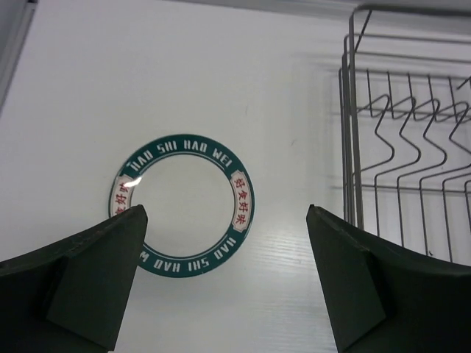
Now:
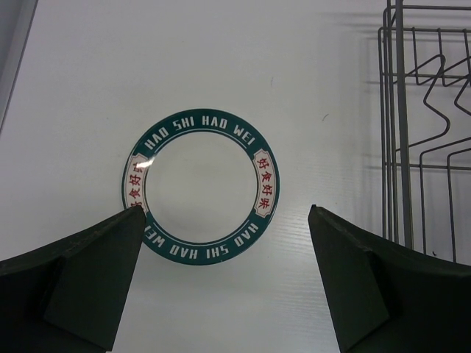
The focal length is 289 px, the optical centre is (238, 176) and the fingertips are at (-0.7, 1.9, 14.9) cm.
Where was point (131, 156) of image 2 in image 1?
[117, 177]
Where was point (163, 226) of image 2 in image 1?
[147, 242]
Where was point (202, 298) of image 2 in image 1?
[185, 308]
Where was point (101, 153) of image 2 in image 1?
[88, 174]
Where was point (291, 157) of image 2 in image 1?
[265, 178]
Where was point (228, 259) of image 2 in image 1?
[208, 271]
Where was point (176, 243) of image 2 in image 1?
[160, 258]
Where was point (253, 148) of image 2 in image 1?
[230, 170]
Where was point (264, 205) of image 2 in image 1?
[240, 221]
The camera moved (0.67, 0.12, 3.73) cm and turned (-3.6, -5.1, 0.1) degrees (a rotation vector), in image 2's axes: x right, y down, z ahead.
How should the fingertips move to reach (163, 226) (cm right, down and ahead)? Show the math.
In image 1: (147, 242)
Lens distortion: small
Corrected for the turn = (147, 242) rotated by (3.6, 5.1, -0.1) degrees = (176, 222)
Shift in x = 176 - 163 = 13 px
Pixels from centre = 176 - 238 = -62 px
Depth = (focal length * move right - pixels from centre * move ahead) / shift = (289 * 0.67 - (-62) * 3.73) / 13 = (193.63 - (-231.26)) / 13 = 424.89 / 13 = 32.7 cm
Right of the camera = (x - centre x) * depth / focal length = (163 - 238) * 32.7 / 289 = -8.5 cm
Down from the camera = (y - centre y) * depth / focal length = (226 - 176) * 32.7 / 289 = 5.7 cm
Offset = (right, down, depth) - fingertips = (-8.5, 5.7, 32.7) - (-0.7, 1.9, 14.9) = (-7.8, 3.8, 17.8) cm
If I closed now, would that point be between the fingertips? no
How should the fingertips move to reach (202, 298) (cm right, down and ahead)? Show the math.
In image 1: (185, 308)
Lens distortion: small, but the point shifts too little to triangulate reliably
Estimated depth: about 31.8 cm
Right of the camera = (x - centre x) * depth / focal length = (202 - 238) * 31.8 / 289 = -4.0 cm
Down from the camera = (y - centre y) * depth / focal length = (298 - 176) * 31.8 / 289 = 13.4 cm
Offset = (right, down, depth) - fingertips = (-4.0, 13.4, 31.8) - (-0.7, 1.9, 14.9) = (-3.3, 11.5, 16.9) cm
If I closed now, would that point be between the fingertips? no
